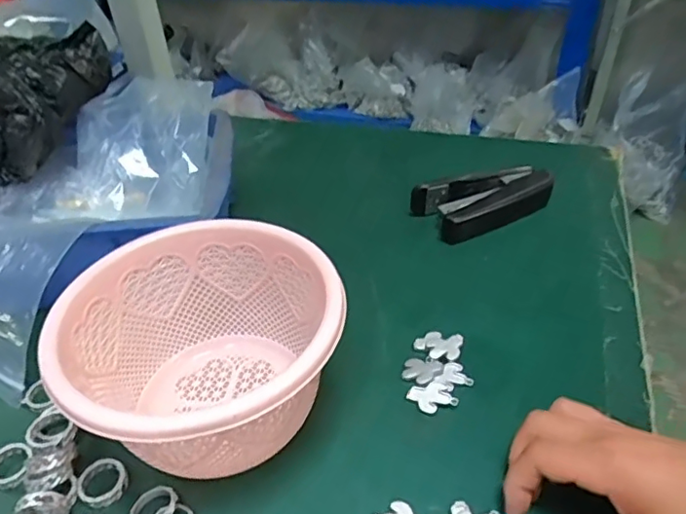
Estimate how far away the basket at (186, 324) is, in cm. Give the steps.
Endpoints: (39, 335), (342, 335)
True size: about 16.9 cm
Size in pixels = 342 - 39 = 303 px
Focal length: about 570 px
Depth = focal length * true size / size in pixels = 570 * 16.9 / 303 = 31.8 cm
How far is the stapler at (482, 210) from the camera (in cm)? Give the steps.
Endpoints: (410, 213), (554, 181)
True size: about 12.6 cm
Size in pixels = sqrt((554 - 410)^2 + (213 - 181)^2) = 148 px
Depth = focal length * true size / size in pixels = 570 * 12.6 / 148 = 48.5 cm
